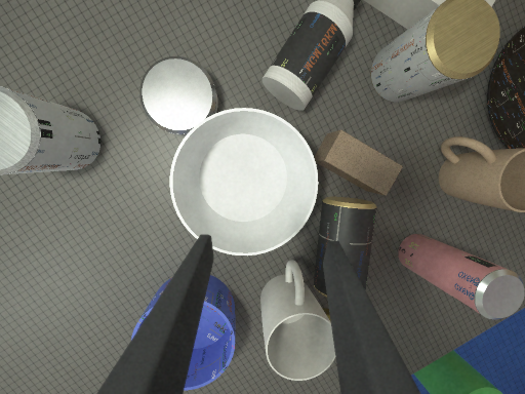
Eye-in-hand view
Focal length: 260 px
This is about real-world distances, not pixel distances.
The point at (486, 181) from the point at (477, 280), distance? 12 cm.
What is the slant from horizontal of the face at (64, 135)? 90 deg.
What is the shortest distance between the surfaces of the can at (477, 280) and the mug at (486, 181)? 6 cm.
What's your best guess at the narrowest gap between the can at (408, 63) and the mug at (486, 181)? 6 cm.
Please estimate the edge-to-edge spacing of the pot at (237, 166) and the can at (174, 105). 1 cm.
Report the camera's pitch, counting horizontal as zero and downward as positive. 80 deg.
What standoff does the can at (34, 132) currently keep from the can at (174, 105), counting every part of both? 7 cm.
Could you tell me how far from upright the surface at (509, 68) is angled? 88 deg.
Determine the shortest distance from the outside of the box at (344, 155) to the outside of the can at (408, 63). 8 cm.
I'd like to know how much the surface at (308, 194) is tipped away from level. 87 deg.
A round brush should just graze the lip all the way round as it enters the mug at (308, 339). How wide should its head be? 8 cm.
